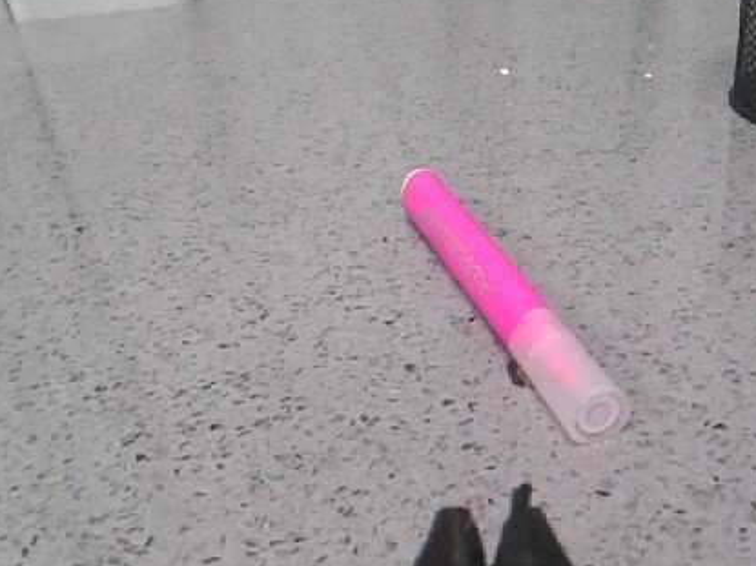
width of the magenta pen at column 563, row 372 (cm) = 1.5
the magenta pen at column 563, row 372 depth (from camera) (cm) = 20.8
